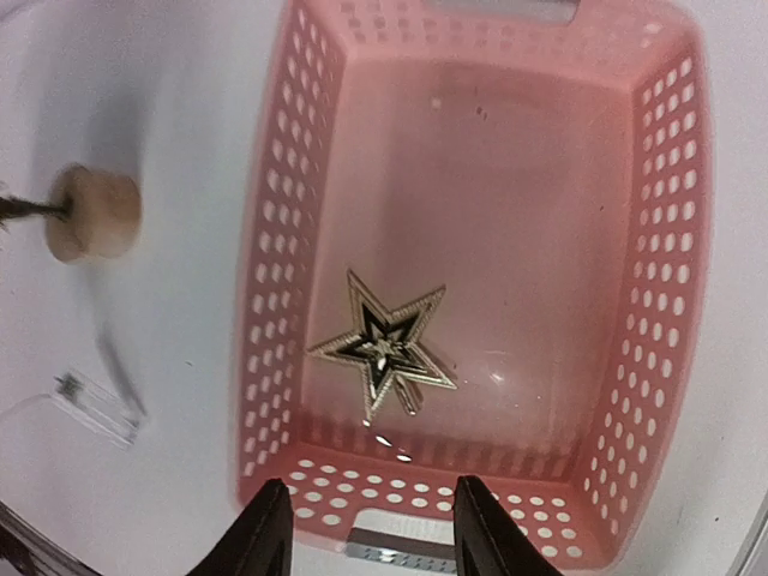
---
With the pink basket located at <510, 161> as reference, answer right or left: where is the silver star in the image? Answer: left
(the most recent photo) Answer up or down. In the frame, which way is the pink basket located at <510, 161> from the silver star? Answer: up
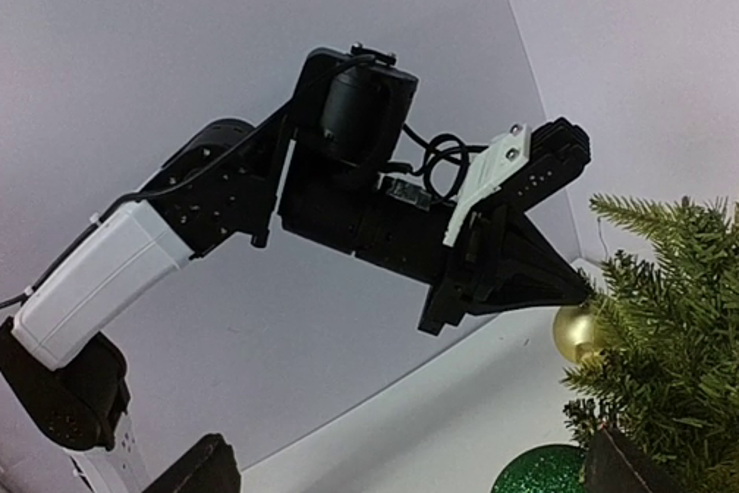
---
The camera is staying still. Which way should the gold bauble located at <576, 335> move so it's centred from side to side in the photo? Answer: left
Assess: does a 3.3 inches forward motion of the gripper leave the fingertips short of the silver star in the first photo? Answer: yes
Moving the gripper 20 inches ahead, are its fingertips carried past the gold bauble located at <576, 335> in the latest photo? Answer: yes
